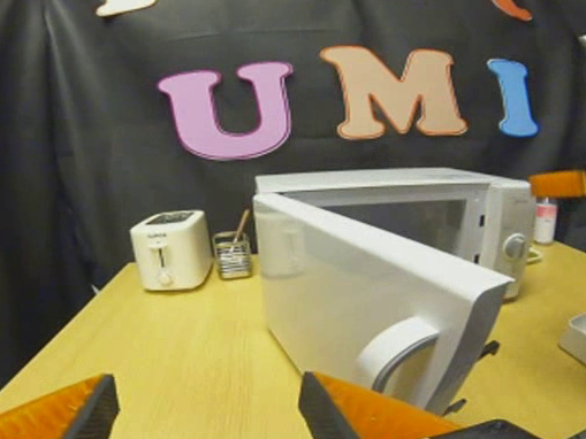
**Question:** does the small white toaster near (172, 249) exceed 45 cm in distance from the camera
(1) No
(2) Yes
**Answer:** 2

**Question:** At what distance from the camera does the round light-wood counter near (182, 377) appear?
(1) 26.8 cm
(2) 17.9 cm
(3) 40.2 cm
**Answer:** 3

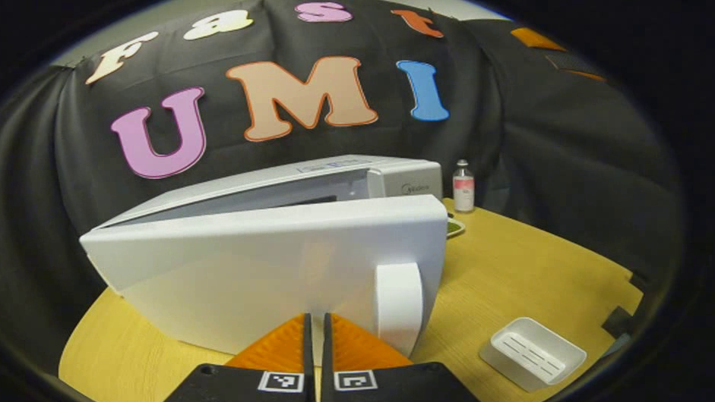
**Question:** does the wooden table near (514, 270) exceed 50 cm in distance from the camera
(1) No
(2) Yes
**Answer:** 1

**Question:** At what distance from the camera does the white microwave near (286, 270) appear?
(1) 12.7 cm
(2) 6.1 cm
**Answer:** 1

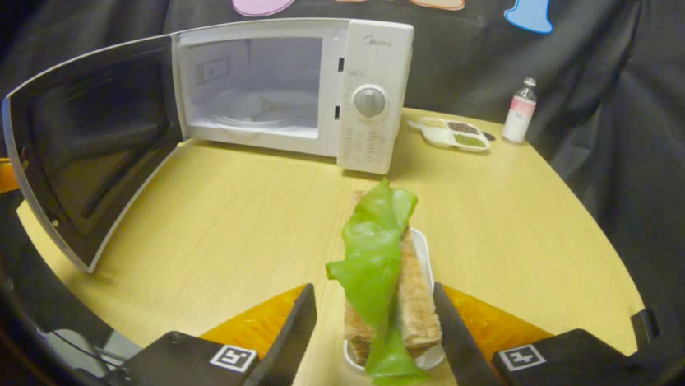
**Question:** does the divided dish near (455, 133) exceed 28 cm in distance from the camera
(1) Yes
(2) No
**Answer:** 1

**Question:** At what distance from the camera does the small bottle near (520, 110) appear?
(1) 49.1 cm
(2) 131.7 cm
(3) 80.4 cm
**Answer:** 1

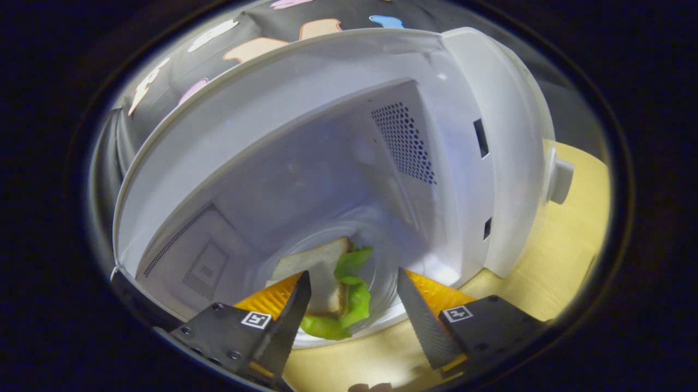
**Question:** does the spot at pixel (289, 206) exceed 50 cm in distance from the camera
(1) No
(2) Yes
**Answer:** 1

**Question:** At what distance from the camera does the spot at pixel (471, 221) appear?
(1) 4.8 cm
(2) 9.2 cm
**Answer:** 2

